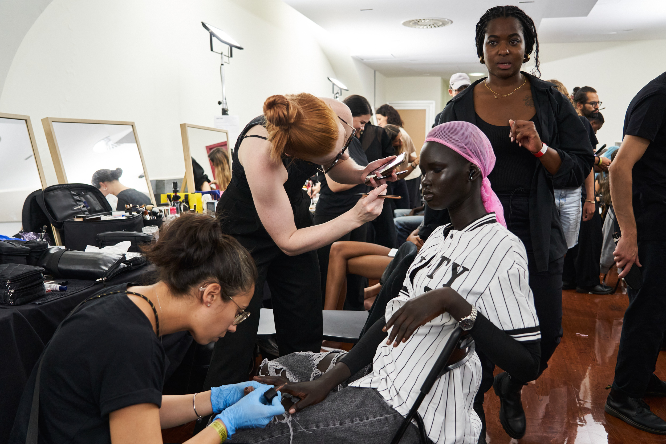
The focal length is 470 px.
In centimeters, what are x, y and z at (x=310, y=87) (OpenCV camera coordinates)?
(-36, -213, 750)

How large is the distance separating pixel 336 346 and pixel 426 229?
1250 mm

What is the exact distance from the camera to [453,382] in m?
1.15

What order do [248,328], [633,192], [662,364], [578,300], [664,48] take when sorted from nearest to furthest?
[248,328]
[633,192]
[662,364]
[578,300]
[664,48]

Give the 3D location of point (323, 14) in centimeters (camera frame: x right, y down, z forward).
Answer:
(-12, -257, 587)

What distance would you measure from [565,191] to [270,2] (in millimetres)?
5099

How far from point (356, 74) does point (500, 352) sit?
841cm

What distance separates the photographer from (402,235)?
4016 millimetres

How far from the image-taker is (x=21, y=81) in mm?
2633

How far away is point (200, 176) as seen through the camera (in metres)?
4.04

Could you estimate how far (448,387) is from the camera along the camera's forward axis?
1146 mm

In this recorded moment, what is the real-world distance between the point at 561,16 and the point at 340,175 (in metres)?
5.80

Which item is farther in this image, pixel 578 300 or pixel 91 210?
pixel 578 300

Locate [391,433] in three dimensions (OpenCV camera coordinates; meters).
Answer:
(0.13, 0.48, 1.08)

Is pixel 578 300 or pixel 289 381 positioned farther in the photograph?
pixel 578 300

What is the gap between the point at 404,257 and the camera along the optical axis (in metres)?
1.60

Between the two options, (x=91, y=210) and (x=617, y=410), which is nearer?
(x=617, y=410)

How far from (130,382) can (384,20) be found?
6.21m

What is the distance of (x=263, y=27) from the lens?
569cm

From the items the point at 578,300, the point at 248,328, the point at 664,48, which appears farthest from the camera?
the point at 664,48

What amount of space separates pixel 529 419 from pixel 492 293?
124 cm

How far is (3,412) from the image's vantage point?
53.5 inches

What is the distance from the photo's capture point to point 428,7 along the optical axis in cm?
556
